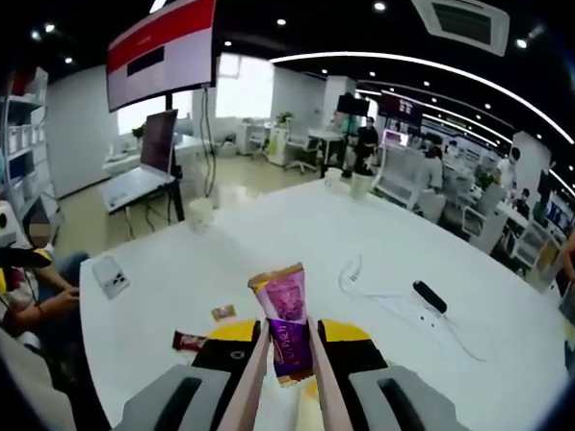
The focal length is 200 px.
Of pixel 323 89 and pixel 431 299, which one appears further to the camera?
pixel 323 89

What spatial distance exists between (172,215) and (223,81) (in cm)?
376.7

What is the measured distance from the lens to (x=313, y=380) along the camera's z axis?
0.774ft

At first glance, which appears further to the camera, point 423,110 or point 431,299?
point 423,110

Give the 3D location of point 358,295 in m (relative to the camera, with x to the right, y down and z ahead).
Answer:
(0.156, 0.174, 0.402)

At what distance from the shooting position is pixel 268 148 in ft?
13.269

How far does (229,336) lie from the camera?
8.0 centimetres

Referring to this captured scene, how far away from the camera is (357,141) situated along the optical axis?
3.801m

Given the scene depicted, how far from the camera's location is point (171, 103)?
2.000ft

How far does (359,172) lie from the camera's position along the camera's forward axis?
0.797 m

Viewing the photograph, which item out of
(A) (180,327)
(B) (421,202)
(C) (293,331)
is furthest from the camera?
(B) (421,202)

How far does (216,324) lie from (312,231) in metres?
0.394

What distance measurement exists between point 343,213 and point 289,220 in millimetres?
221

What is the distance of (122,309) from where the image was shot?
0.939 feet

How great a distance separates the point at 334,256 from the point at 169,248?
44.1cm

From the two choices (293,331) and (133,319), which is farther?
(133,319)

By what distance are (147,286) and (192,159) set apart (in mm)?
2059

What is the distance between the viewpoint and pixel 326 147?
3550 millimetres

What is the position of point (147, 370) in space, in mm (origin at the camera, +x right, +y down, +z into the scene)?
(-231, 249, 198)

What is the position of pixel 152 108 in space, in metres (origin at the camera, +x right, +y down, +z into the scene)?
(-2.660, -2.168, 2.978)

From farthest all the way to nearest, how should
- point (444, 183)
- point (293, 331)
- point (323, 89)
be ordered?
point (323, 89)
point (444, 183)
point (293, 331)

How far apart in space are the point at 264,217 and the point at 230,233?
0.134 meters

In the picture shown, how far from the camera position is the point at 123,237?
165.5 cm
